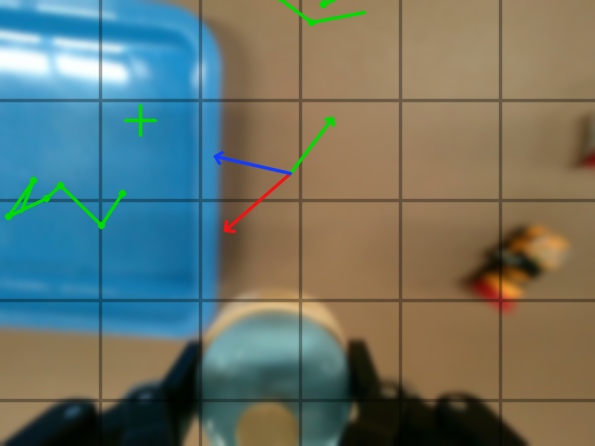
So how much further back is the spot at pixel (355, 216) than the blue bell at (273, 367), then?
roughly 7.6 in

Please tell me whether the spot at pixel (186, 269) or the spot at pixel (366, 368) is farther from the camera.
the spot at pixel (186, 269)

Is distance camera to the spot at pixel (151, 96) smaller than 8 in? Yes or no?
no

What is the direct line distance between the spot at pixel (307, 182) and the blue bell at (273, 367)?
roughly 8.0 in

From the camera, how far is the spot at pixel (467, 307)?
roughly 13.8 in

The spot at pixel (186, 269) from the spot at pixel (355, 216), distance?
roughly 6.3 in

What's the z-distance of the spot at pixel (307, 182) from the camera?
roughly 12.0 in

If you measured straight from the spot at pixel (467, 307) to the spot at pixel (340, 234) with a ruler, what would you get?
roughly 5.8 in

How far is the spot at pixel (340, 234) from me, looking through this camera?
roughly 12.7 in

